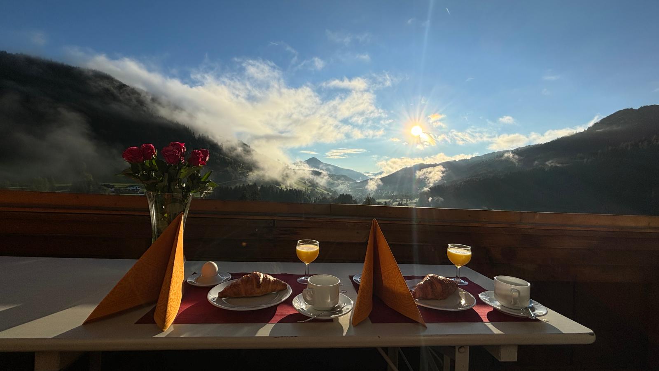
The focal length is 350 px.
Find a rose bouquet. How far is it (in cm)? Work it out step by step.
Pixel: (169, 180)
Edges: (151, 144), (183, 222)
Span in pixels = sqrt((183 - 151)^2 + (222 - 144)^2) = 84 px
Real span ≈ 21.1 cm
Depth = focal length * real span / span in pixels = 350 * 21.1 / 84 = 87.9 cm
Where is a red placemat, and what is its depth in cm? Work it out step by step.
Pixel: (219, 315)
Edges: (135, 322), (331, 320)
Span in pixels = sqrt((331 - 135)^2 + (322 - 320)^2) = 196 px
Real span ≈ 40.0 cm
Depth = focal length * real span / span in pixels = 350 * 40.0 / 196 = 71.4 cm
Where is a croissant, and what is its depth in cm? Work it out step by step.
Pixel: (252, 286)
Edges: (217, 293), (283, 281)
Span in pixels = sqrt((283 - 217)^2 + (293 - 281)^2) = 67 px
Real span ≈ 14.9 cm
Depth = focal length * real span / span in pixels = 350 * 14.9 / 67 = 77.8 cm
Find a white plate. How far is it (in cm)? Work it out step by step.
Pixel: (248, 300)
Edges: (207, 298), (290, 295)
Span in pixels = sqrt((290 - 207)^2 + (298 - 295)^2) = 83 px
Real span ≈ 17.9 cm
Depth = focal length * real span / span in pixels = 350 * 17.9 / 83 = 75.5 cm
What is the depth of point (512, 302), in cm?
77.6
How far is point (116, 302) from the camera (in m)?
0.686
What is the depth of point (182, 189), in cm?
91.5
